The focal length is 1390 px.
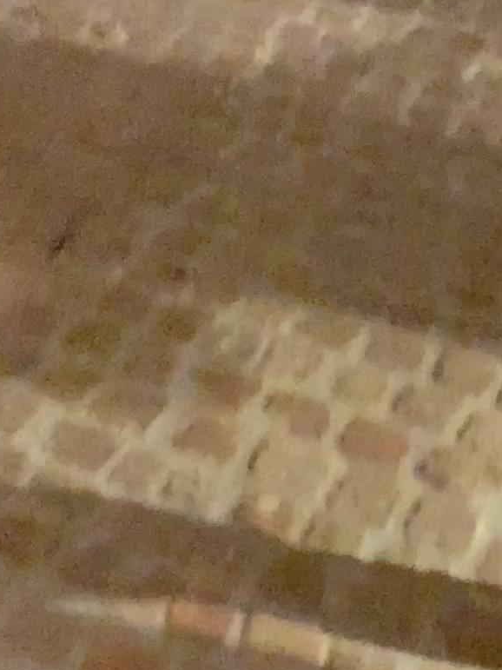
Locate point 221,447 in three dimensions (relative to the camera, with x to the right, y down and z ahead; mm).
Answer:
(-42, 155, 1929)

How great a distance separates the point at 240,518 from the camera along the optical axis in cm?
181

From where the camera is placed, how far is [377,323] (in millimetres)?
2178

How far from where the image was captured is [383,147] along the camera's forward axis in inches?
103

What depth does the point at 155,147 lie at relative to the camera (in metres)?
2.57

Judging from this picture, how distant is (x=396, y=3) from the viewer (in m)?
3.15

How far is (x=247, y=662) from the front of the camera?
1614 mm

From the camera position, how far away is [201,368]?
2069mm

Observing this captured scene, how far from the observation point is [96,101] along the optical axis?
107 inches

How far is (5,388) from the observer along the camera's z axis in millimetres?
2004
